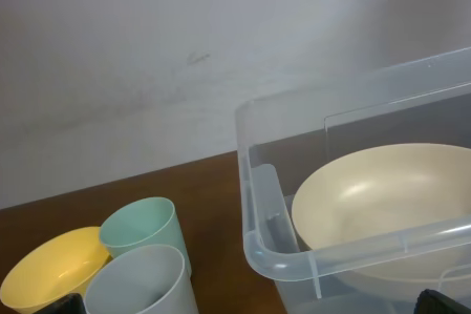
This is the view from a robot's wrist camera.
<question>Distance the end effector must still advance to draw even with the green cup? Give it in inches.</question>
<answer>9.3 in</answer>
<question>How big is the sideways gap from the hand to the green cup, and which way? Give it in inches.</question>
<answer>Left: 4.7 in</answer>
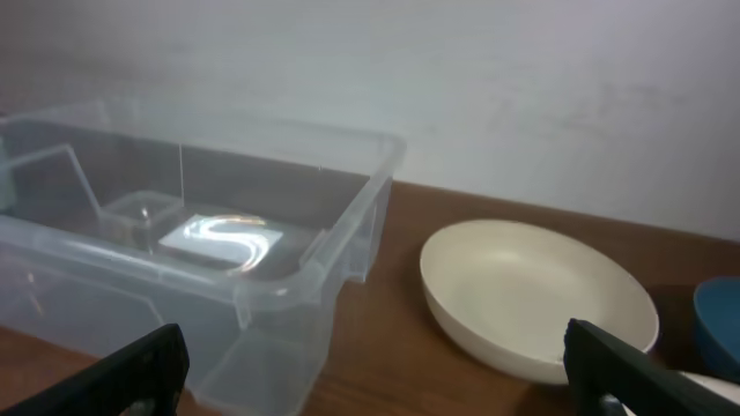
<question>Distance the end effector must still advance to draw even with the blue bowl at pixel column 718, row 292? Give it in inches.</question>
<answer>8.6 in</answer>
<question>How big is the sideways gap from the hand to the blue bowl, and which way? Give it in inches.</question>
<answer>Right: 13.1 in</answer>
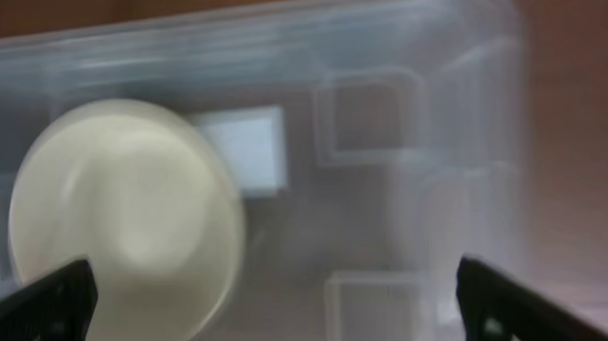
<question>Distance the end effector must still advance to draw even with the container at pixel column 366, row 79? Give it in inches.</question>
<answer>9.1 in</answer>
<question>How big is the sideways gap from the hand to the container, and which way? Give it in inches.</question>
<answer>Right: 3.2 in</answer>
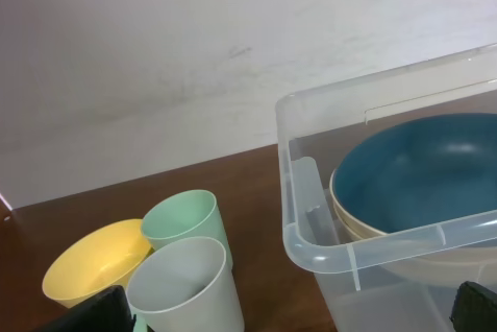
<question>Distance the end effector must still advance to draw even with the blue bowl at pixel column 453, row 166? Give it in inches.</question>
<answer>10.4 in</answer>
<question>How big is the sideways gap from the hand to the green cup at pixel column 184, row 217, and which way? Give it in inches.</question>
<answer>Left: 4.7 in</answer>
